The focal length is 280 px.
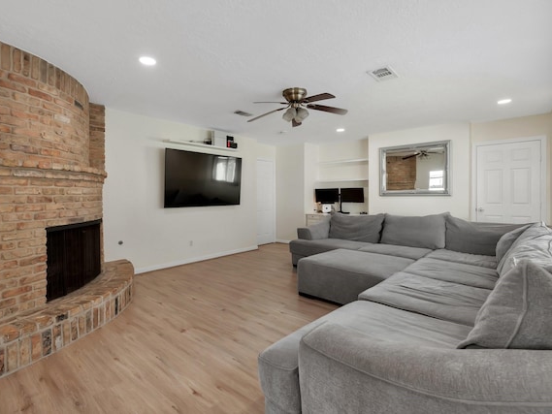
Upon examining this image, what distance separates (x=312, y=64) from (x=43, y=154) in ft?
8.24

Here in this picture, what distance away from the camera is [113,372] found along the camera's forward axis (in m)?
1.84

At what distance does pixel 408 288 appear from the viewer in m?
2.19

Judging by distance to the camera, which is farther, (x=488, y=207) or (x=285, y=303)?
(x=488, y=207)

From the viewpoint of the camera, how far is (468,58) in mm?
2568

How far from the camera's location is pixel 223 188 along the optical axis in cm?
522

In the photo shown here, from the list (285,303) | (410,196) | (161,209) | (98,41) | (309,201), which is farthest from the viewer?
(309,201)

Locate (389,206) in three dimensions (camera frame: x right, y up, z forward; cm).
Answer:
(214, 2, 548)

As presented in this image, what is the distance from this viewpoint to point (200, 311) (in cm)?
283

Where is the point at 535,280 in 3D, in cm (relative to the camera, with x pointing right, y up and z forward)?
(82, -23, 93)

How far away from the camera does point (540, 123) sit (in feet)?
14.3

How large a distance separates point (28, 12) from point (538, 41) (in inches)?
147

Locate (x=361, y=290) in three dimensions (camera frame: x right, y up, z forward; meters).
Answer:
(0.83, -0.82, 2.81)

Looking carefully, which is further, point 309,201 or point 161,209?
point 309,201

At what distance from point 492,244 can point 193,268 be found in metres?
4.09

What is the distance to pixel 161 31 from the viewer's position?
6.75 ft

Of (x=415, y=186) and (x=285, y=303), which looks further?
(x=415, y=186)

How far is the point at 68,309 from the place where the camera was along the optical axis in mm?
2206

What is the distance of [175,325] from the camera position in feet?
8.29

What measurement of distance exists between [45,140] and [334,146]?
5.41 meters

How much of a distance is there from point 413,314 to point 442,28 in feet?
6.59

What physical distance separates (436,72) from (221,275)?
3526 mm

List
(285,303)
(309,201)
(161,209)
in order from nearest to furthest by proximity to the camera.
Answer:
(285,303) < (161,209) < (309,201)
